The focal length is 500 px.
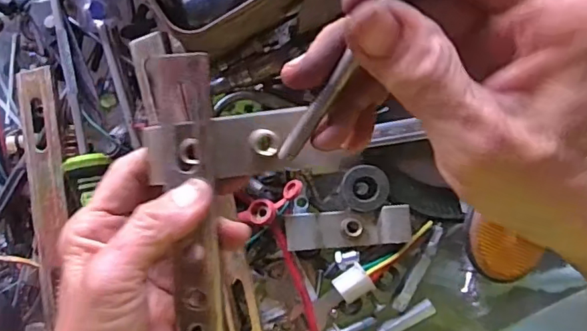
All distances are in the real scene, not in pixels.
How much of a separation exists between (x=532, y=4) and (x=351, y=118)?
0.07 meters

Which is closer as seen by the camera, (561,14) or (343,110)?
(561,14)

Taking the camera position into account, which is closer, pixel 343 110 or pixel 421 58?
pixel 421 58

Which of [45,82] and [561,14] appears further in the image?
[45,82]

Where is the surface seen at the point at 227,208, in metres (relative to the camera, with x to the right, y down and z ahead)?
(-0.040, 0.026, 0.293)

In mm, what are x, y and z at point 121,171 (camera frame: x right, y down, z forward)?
(-85, 3, 237)

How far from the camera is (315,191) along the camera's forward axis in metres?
0.32

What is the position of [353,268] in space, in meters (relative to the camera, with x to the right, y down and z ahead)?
(0.035, 0.063, 0.310)

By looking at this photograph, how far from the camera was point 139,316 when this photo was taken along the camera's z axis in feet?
0.68

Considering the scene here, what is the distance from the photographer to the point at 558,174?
0.18 metres

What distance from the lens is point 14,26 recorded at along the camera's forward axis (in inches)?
12.72

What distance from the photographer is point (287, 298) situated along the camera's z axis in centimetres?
32.1

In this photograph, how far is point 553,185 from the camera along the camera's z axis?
183mm

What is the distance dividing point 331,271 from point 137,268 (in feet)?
0.48

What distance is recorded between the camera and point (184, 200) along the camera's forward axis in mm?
218

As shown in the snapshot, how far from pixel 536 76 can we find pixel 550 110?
12 mm

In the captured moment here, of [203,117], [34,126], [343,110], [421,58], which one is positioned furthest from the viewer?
[34,126]

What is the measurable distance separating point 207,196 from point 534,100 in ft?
0.41

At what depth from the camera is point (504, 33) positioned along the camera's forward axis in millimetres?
179

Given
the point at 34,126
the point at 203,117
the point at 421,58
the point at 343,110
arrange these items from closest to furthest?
the point at 421,58 < the point at 343,110 < the point at 203,117 < the point at 34,126

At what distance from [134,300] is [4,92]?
208mm

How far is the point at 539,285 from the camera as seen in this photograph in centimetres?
33.5

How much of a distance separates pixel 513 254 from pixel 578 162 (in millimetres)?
144
